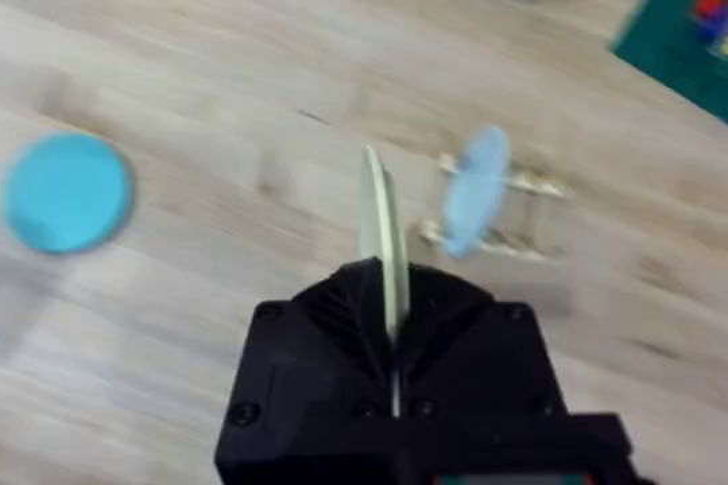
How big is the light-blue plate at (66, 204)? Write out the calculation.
Actual size ≈ 11.9 cm
Edges: (4, 193), (131, 193)
Size in pixels = 131 − 4 = 127 px
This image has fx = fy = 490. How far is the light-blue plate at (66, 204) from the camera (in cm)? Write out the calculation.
Depth = focal length × actual size ÷ size in pixels = 490 × 11.9 ÷ 127 = 45.9 cm
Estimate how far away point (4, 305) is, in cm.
45.4
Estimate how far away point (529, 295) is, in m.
0.471
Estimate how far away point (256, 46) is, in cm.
49.4
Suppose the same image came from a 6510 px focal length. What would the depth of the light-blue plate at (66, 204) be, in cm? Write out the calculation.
Depth = focal length × actual size ÷ size in pixels = 6510 × 11.9 ÷ 127 = 610.0 cm
